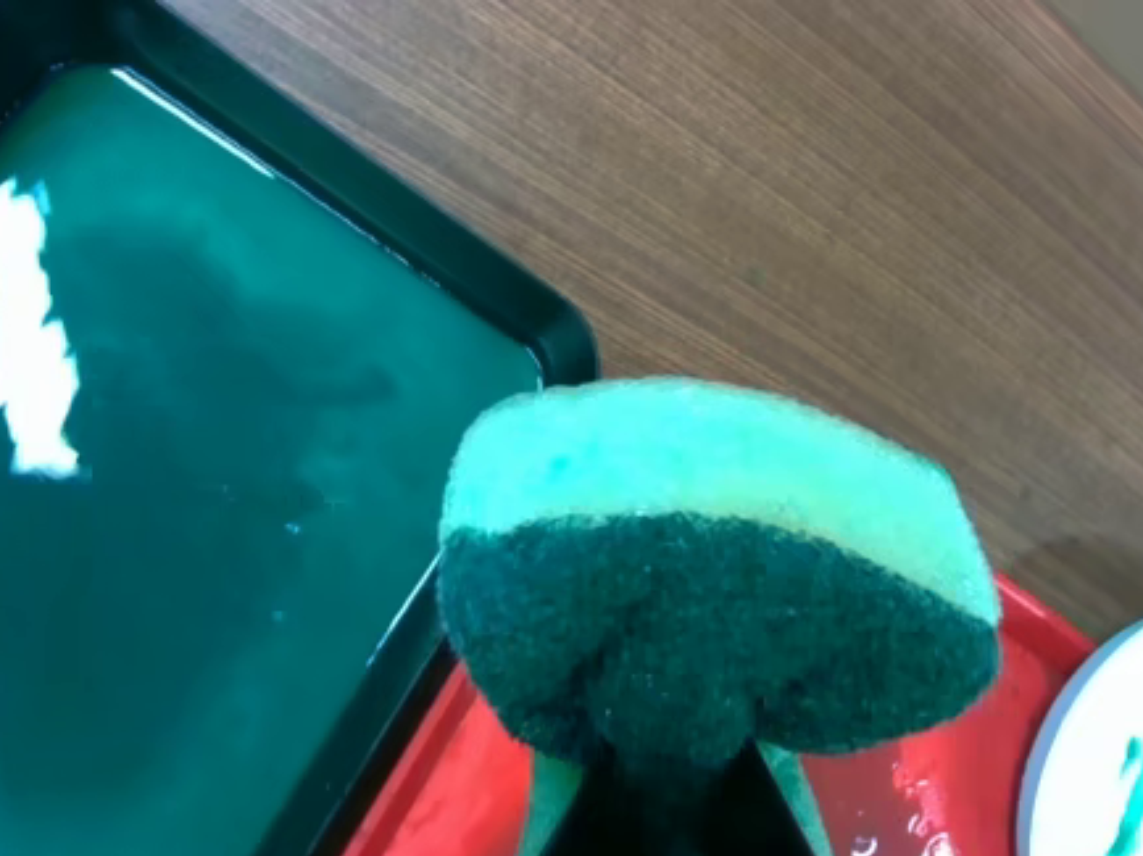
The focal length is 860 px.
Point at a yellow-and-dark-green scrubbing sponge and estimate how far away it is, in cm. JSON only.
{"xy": [715, 580], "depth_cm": 7.3}
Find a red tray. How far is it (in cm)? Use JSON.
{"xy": [920, 794], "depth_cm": 33.9}
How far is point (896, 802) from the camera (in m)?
0.334
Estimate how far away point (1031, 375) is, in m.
0.383
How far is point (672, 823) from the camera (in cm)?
8.1
